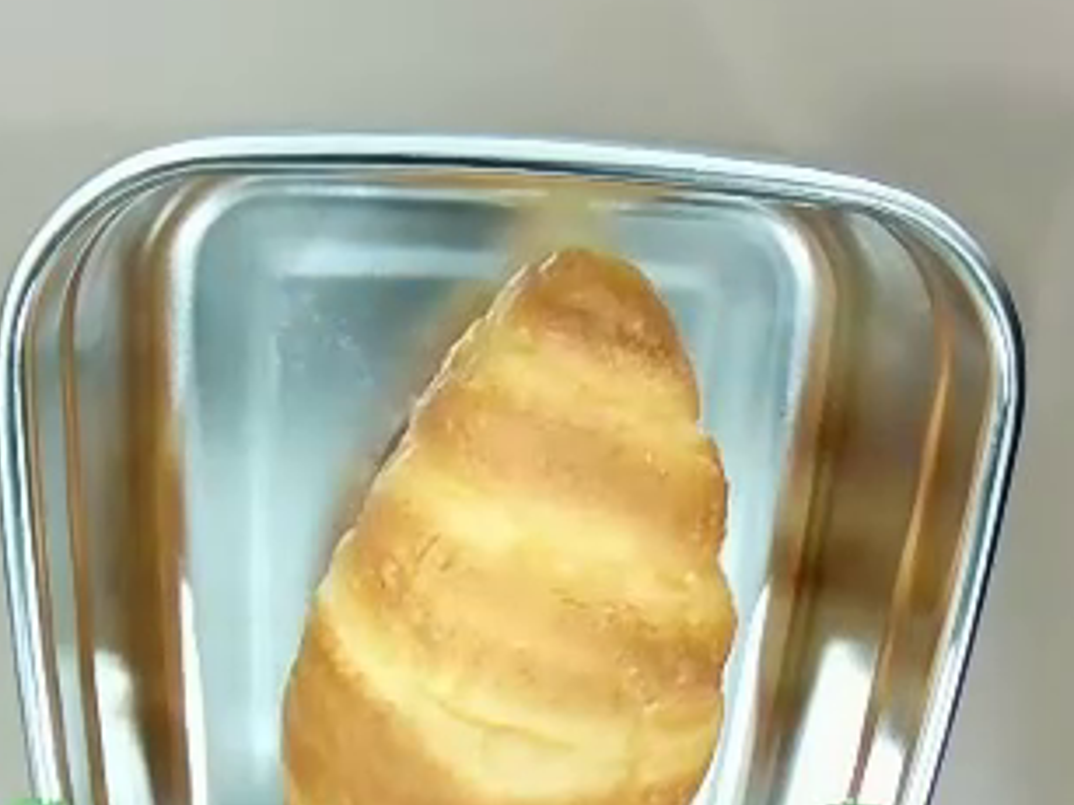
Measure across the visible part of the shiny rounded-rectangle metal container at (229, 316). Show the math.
Physical size ≈ 12.7 cm
Opposite edges: (19, 668), (960, 668)
Apparent size = 960 - 19 = 941 px
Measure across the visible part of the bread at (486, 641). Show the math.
Physical size ≈ 6.4 cm
Opposite edges: (329, 563), (711, 754)
Apparent size = √((711 - 329)² + (754 - 563)²) = 427 px
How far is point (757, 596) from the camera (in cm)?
21.6
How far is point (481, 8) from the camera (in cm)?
18.3
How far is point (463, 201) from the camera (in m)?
0.19
